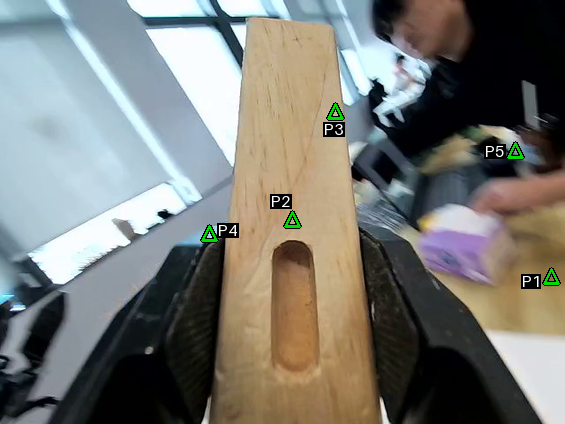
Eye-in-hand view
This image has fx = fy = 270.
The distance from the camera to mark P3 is ten centimetres.
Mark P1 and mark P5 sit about fifty-eight centimetres from each other.
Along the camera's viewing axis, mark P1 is forty-one centimetres out.
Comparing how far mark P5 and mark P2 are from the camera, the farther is mark P5.
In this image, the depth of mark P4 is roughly eight centimetres.
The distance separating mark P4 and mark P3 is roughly six centimetres.
